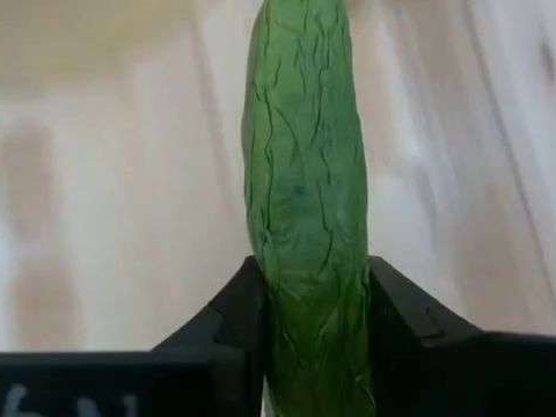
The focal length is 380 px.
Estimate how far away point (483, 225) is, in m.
0.155
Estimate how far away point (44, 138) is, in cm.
19.9
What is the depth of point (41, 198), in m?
0.196
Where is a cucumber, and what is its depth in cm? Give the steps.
Position in the image: (302, 140)
Opposite edges: (246, 211), (367, 206)
Span in the image = √((367 − 246)² + (211 − 206)²) = 121 px
Actual span ≈ 2.8 cm
Depth = focal length × actual span / span in the image = 380 × 2.8 / 121 = 8.8 cm
